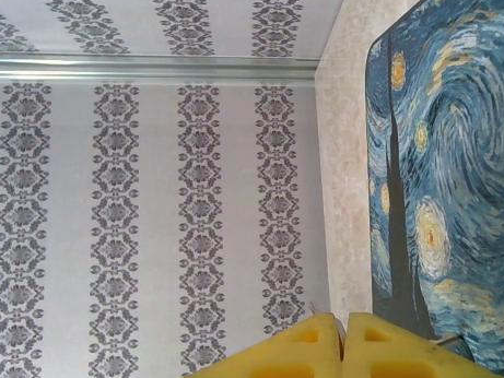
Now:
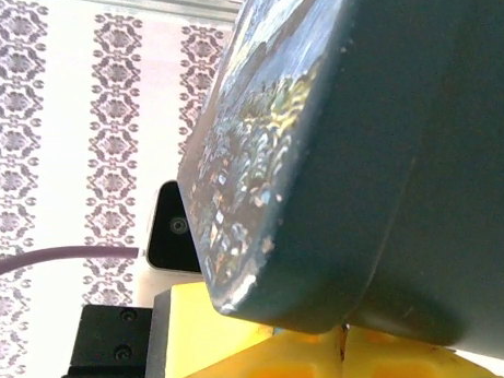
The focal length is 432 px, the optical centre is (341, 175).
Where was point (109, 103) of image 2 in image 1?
[194, 168]
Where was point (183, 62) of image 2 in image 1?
[257, 123]
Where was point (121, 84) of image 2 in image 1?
[204, 150]
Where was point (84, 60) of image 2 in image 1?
[171, 131]
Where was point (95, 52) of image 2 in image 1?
[180, 123]
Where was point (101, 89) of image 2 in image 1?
[186, 156]
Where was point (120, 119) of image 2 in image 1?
[205, 183]
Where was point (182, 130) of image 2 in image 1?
[261, 188]
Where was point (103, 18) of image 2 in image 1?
[184, 90]
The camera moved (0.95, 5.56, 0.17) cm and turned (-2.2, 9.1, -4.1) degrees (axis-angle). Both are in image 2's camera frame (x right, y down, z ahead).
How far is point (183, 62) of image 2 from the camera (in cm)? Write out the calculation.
In image 1: (257, 123)
Lens distortion: small
Corrected for the turn = (257, 123) rotated by (2.2, -9.1, 4.1) degrees = (187, 95)
Disparity in y = 95 - 62 = 33 px
Pixels from centre = 95 - 175 = -80 px
Depth = (focal length · move down - pixels from centre · move ahead) / disparity = (432 · 5.56 - (-80) · 0.17) / 33 = (2401.92 - (-13.6)) / 33 = 2415.52 / 33 = 73.2 cm
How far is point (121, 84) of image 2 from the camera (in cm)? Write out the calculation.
In image 1: (204, 150)
Lens distortion: small
Corrected for the turn = (204, 150) rotated by (2.2, -9.1, 4.1) degrees = (126, 118)
Disparity in y = 118 - 84 = 34 px
Pixels from centre = 118 - 175 = -57 px
Depth = (focal length · move down - pixels from centre · move ahead) / disparity = (432 · 5.56 - (-57) · 0.17) / 34 = (2401.92 - (-9.69)) / 34 = 2411.61 / 34 = 70.9 cm
